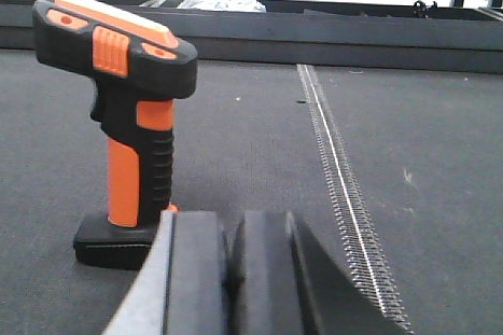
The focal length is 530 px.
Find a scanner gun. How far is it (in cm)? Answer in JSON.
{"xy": [131, 134], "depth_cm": 34.9}
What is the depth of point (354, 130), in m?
0.642
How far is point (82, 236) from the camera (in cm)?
37.3
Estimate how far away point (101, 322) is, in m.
0.325
